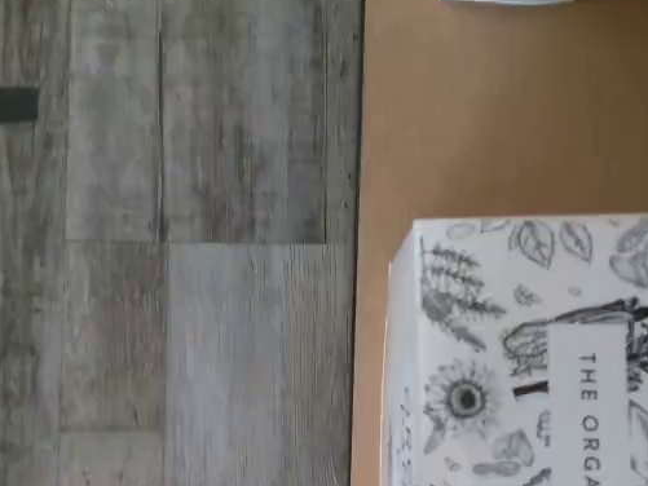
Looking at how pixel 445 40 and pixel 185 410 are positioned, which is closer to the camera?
pixel 445 40

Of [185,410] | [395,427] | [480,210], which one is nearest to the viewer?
[395,427]

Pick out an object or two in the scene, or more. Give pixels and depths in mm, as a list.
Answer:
- brown shelf board [519, 118]: 337 mm

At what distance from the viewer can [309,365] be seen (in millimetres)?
407

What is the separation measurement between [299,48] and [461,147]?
4.98 inches

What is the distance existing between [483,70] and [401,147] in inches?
1.92

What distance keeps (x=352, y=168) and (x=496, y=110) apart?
9.9cm

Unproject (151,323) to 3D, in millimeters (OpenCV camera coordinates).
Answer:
(-90, 42, 412)

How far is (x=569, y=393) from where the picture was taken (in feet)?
0.475

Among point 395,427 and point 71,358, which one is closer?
point 395,427

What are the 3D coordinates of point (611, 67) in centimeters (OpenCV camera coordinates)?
(12.4, -7.6, 33.7)

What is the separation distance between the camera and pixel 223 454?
1.328 ft

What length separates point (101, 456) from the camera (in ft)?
1.333

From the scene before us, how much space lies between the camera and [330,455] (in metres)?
0.403

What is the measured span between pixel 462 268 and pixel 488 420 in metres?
0.030

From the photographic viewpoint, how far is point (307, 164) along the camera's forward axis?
1.365ft

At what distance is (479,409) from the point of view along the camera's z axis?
147 millimetres

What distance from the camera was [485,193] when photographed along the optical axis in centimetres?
33.6
